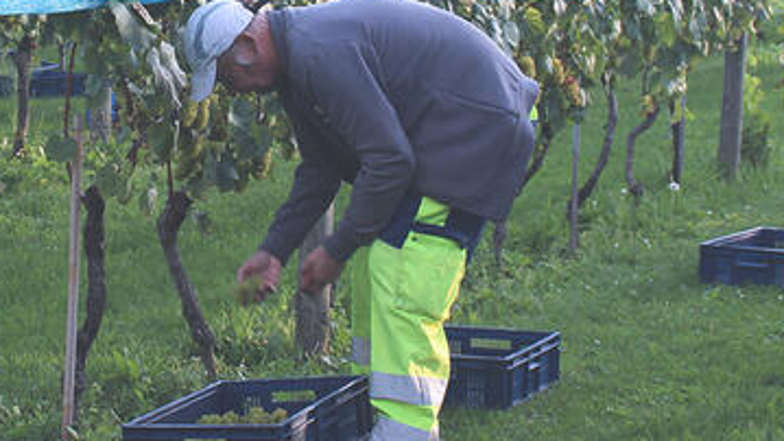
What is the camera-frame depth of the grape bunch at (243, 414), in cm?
578.9
